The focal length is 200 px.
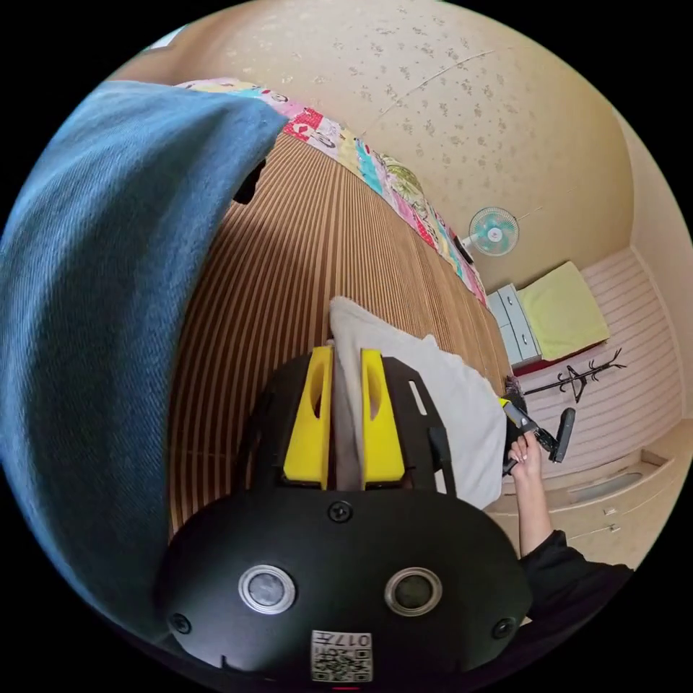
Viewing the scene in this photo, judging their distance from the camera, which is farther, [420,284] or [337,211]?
[420,284]

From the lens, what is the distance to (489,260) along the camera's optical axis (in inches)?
68.81

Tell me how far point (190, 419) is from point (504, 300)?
2.821 meters

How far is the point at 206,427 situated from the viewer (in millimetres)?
125

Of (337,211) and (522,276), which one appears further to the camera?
(522,276)

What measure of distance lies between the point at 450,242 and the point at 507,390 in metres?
0.975

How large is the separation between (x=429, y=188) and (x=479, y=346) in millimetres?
1269

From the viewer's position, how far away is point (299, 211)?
0.270 metres

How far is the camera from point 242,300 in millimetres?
176

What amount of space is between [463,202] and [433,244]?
3.205 ft

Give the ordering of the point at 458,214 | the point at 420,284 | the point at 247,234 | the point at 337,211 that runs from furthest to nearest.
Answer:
the point at 458,214 > the point at 420,284 > the point at 337,211 > the point at 247,234

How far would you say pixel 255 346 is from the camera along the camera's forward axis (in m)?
0.173

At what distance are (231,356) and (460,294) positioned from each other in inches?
34.10

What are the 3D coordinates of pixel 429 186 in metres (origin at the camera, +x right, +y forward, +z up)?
(0.588, 1.128, 1.237)

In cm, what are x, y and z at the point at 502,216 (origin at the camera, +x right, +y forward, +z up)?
(109.2, 101.1, 98.7)

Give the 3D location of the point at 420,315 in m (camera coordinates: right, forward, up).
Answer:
(0.159, 0.439, 0.089)

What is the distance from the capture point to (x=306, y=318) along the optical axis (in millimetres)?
222

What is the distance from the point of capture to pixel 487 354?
30.52 inches

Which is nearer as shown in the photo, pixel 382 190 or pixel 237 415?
pixel 237 415

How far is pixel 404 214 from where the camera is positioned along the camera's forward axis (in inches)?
27.92

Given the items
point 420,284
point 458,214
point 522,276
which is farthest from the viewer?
point 522,276

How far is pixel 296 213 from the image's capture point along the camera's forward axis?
263 mm

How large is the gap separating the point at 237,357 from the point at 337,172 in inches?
22.58
